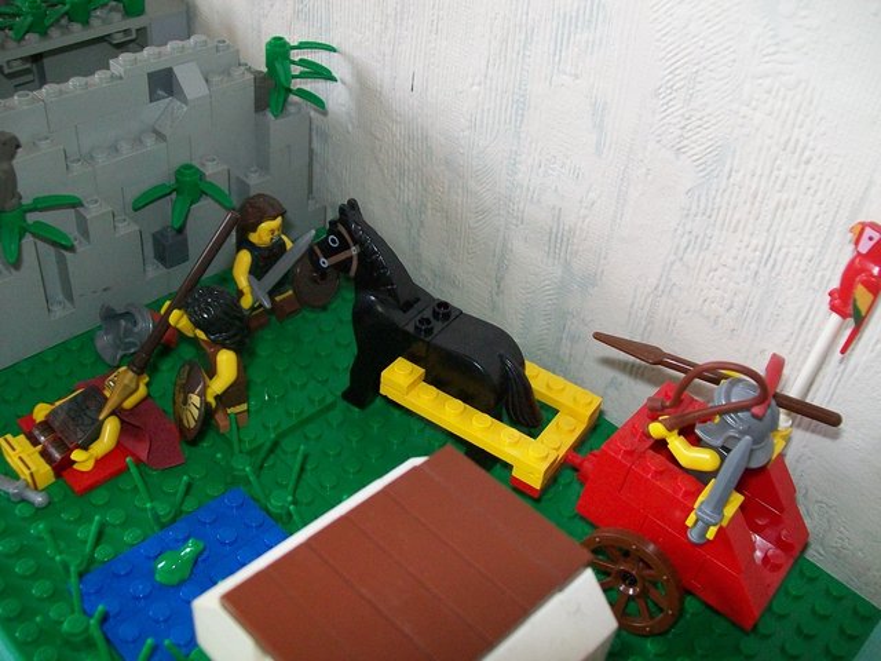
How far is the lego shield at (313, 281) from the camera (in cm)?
28.0
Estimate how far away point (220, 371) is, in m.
0.231
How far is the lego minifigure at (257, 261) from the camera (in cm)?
27.8
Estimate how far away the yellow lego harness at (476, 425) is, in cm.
23.7
